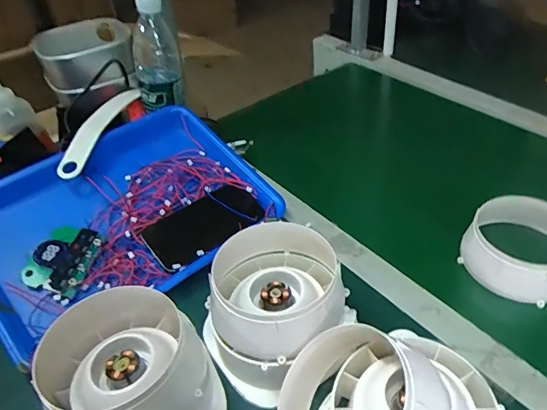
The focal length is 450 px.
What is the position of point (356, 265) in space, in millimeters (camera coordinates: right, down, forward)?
(99, 72, 531)

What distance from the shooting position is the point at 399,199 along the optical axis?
1042 millimetres

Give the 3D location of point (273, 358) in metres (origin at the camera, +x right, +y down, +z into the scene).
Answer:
(0.000, 0.131, 0.388)

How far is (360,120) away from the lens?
39.61 inches

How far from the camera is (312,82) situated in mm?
935

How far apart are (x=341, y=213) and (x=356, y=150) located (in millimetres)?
150

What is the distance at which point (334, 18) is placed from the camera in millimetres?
1049

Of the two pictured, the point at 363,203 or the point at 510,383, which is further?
the point at 363,203

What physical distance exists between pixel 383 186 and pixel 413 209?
0.292ft

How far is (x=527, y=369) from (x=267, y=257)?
0.894 ft

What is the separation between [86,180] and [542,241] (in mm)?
566

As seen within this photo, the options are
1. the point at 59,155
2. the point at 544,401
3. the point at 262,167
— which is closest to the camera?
the point at 544,401

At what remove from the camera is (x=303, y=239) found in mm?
465

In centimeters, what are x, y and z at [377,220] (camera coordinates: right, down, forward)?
(24.5, 3.5, 105.1)

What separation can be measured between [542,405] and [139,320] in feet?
1.228

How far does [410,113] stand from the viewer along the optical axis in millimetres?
1001

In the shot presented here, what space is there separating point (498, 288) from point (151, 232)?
40.7 cm

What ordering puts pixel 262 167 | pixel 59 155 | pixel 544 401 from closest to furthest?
1. pixel 544 401
2. pixel 59 155
3. pixel 262 167

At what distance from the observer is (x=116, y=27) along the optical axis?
33.04 inches

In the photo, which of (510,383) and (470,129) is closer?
(510,383)

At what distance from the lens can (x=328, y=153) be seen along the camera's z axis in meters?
1.014

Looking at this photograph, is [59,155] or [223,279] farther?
[59,155]

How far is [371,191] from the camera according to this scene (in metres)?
1.043
